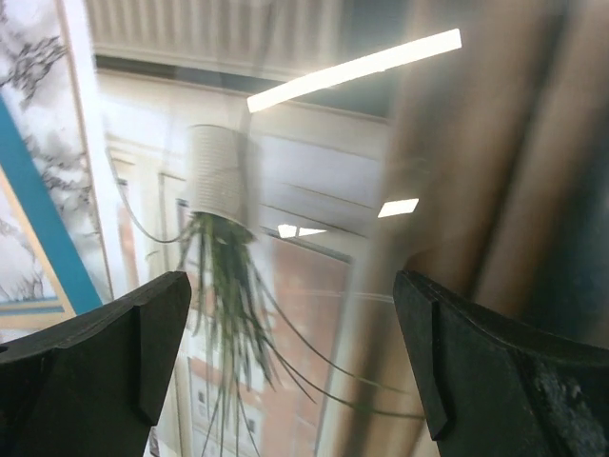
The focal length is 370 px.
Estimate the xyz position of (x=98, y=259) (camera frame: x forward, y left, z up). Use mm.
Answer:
(262, 148, -20)

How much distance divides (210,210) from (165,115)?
0.05 meters

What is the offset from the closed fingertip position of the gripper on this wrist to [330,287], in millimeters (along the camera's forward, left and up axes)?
(20, -17, -6)

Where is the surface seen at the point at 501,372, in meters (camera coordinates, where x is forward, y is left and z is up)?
(0.071, -0.037, -0.027)

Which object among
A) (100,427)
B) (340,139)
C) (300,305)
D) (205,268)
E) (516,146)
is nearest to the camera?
(100,427)

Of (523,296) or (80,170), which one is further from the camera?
(80,170)

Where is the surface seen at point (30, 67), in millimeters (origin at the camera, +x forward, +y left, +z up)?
(220, 165, 97)

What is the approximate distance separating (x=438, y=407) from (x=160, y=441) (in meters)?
0.30

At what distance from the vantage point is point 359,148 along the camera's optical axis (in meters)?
0.14

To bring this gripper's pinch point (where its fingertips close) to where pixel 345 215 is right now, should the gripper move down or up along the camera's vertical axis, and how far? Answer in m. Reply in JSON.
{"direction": "up", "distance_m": 0.026}

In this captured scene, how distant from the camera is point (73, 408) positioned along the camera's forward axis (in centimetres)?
7.6

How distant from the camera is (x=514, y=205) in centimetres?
12.2

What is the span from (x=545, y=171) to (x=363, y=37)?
7.3 centimetres

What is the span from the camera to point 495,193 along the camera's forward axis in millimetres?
123

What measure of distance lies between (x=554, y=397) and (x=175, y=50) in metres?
0.18

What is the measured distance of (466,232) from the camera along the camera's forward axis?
0.13 metres

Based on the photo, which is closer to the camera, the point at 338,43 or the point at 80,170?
the point at 338,43

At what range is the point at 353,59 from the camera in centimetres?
12.9

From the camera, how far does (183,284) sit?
0.466ft

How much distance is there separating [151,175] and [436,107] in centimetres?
14.7

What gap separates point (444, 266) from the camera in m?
0.14

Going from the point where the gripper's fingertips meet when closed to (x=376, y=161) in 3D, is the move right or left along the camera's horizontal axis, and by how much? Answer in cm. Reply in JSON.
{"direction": "right", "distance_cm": 3.2}

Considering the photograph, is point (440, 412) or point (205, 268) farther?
point (205, 268)

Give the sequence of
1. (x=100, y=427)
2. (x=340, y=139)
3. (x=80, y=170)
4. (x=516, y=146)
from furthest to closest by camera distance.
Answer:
(x=80, y=170) > (x=340, y=139) > (x=516, y=146) > (x=100, y=427)

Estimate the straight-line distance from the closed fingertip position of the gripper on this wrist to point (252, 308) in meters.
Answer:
0.06

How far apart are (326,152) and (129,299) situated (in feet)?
0.28

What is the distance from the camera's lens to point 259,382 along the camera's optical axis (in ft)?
0.73
